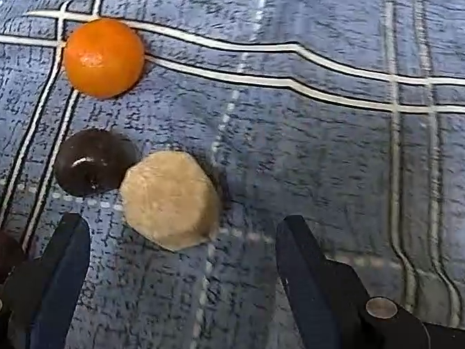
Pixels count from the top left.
Compared with panning right, does panning the camera left carry more or less chance of the orange @ column 105, row 56 blocking the middle of the view? Return JSON. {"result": "more"}
If the image is split into two equal columns numbered 0 and 1 from the right, which holds the orange @ column 105, row 56, column 0 or column 1? Return JSON. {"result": "column 1"}
